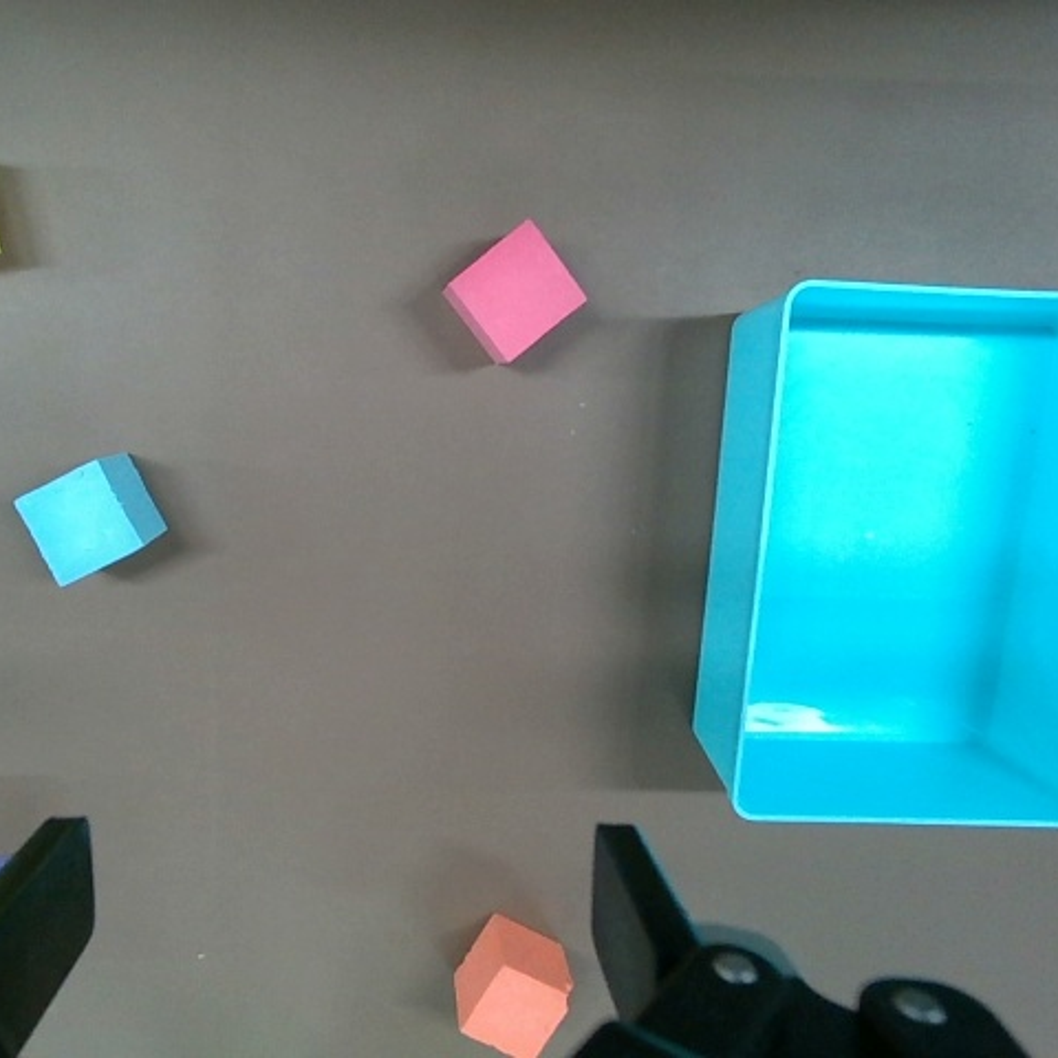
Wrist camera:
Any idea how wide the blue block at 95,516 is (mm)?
72 mm, roughly.
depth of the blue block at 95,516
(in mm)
It's about 522 mm away.
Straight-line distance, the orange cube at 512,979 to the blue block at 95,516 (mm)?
approx 415 mm
